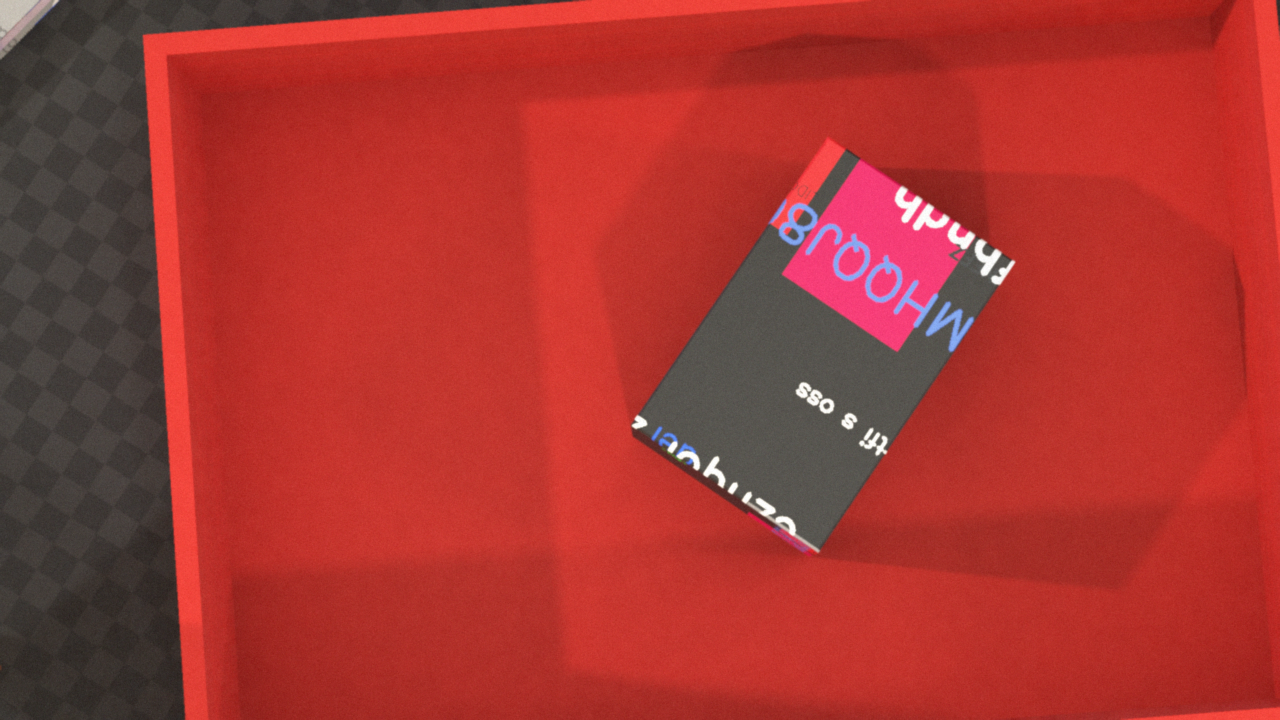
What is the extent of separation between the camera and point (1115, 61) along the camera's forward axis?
3.344 feet

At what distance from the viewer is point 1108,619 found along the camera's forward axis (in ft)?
3.285

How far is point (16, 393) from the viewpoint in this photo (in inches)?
39.92

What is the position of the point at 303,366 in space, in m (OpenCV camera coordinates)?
(-0.120, 0.002, 1.011)

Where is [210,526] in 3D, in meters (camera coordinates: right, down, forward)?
(-0.147, 0.057, 0.965)

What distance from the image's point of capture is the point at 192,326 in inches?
37.78

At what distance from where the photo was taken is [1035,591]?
1.002 metres

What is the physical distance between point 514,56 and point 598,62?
37mm

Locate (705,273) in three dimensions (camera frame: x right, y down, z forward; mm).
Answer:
(23, -31, 1013)

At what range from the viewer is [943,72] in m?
1.019

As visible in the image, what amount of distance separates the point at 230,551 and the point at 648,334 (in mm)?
168

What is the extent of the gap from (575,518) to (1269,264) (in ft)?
0.843

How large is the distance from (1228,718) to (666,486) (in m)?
0.213

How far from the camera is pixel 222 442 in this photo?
1.007 metres

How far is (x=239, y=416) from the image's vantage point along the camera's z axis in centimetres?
101.0

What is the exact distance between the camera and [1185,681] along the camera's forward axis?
0.999m

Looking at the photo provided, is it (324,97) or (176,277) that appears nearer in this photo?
(176,277)

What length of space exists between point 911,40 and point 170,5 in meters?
0.269

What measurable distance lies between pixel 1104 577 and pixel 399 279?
27.3 cm
